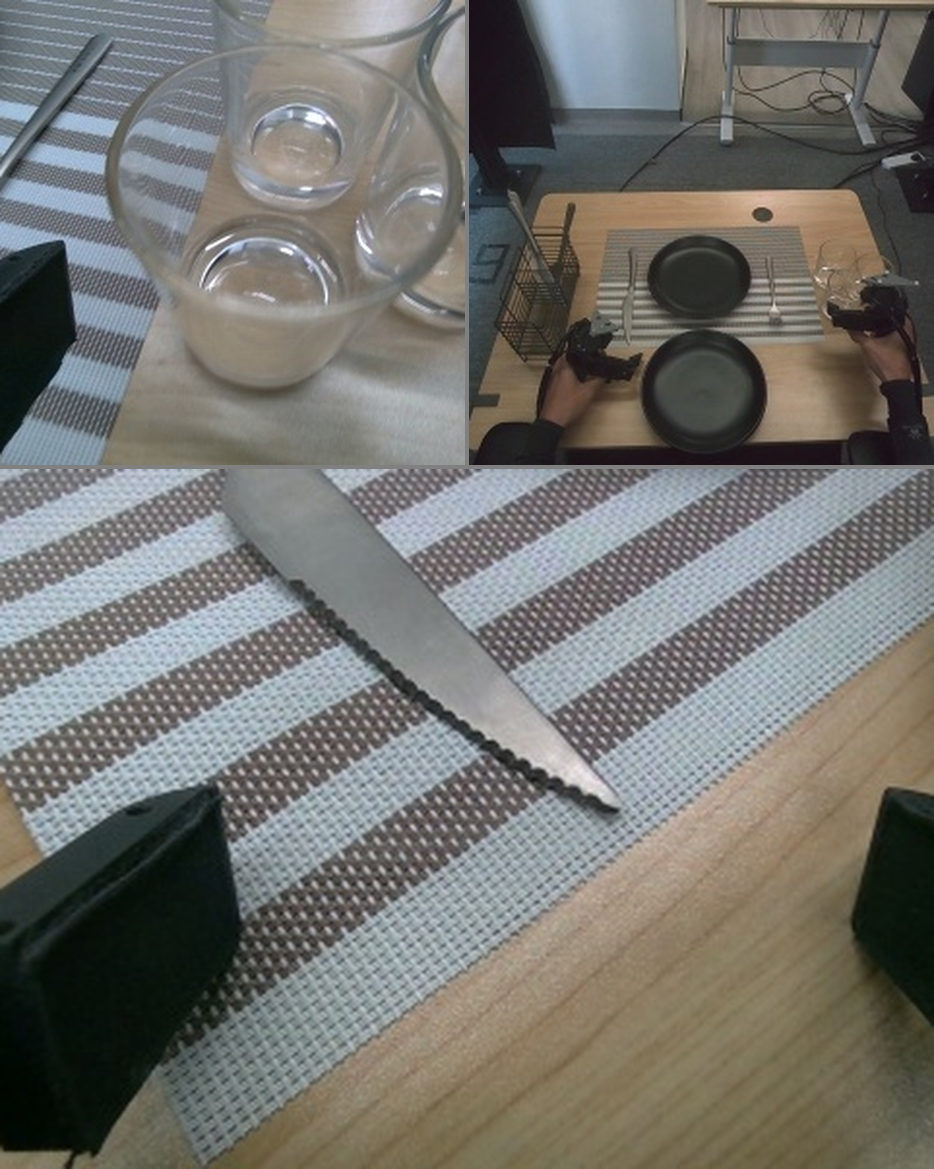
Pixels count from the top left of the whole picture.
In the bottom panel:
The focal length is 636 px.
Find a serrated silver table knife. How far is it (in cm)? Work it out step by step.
Position in the image: (413, 630)
Edges: (388, 674), (450, 613)
Size in the image = √((450 − 388)² + (674 − 613)²) = 87 px
Actual size ≈ 1.7 cm
Depth = focal length × actual size / size in the image = 636 × 1.7 / 87 = 12.4 cm
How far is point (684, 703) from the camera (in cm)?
11.1
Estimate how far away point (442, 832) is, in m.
0.101
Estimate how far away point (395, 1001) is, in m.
0.091
